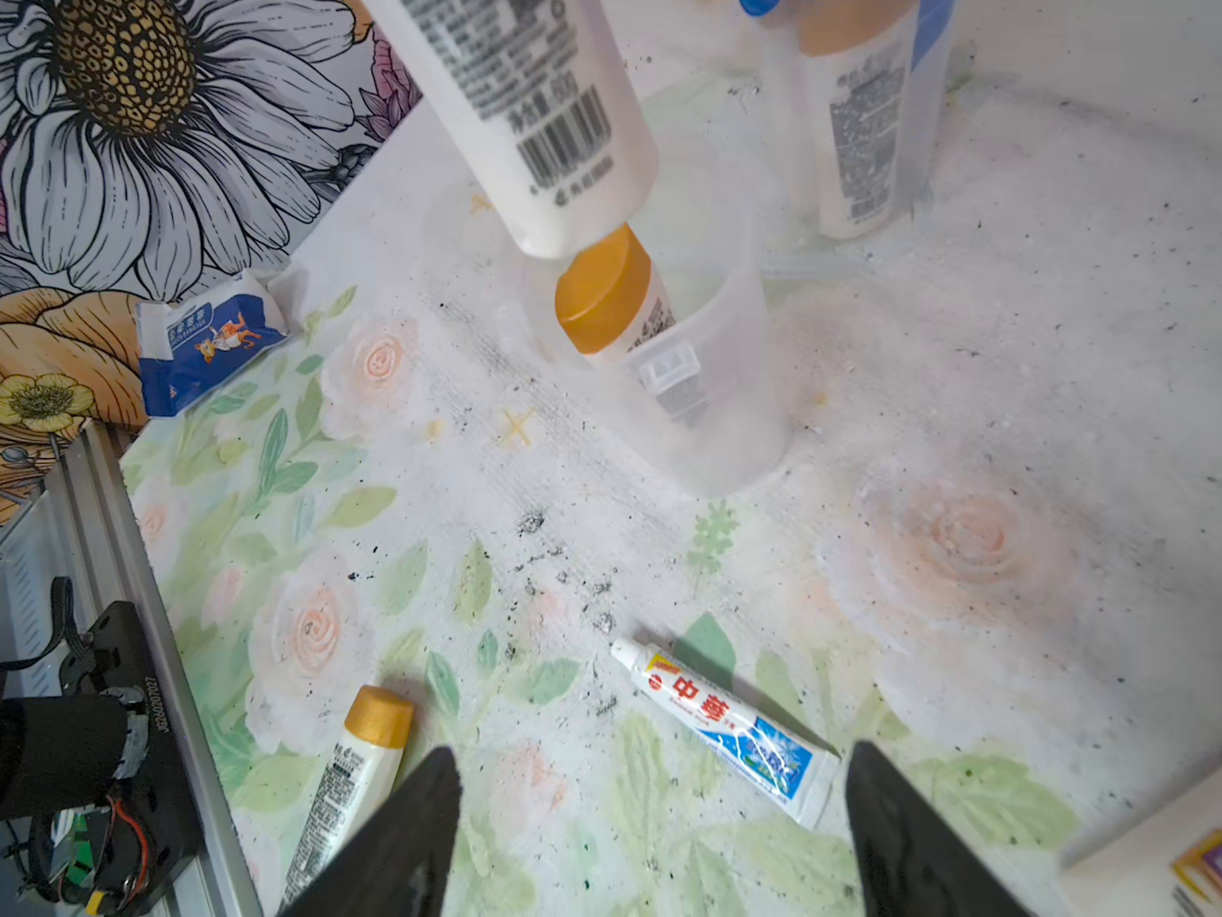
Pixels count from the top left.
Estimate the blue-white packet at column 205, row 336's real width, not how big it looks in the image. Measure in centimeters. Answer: 7.0
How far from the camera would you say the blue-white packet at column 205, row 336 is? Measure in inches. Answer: 16.3
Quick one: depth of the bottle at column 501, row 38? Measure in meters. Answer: 0.092
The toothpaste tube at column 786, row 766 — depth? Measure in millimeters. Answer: 216
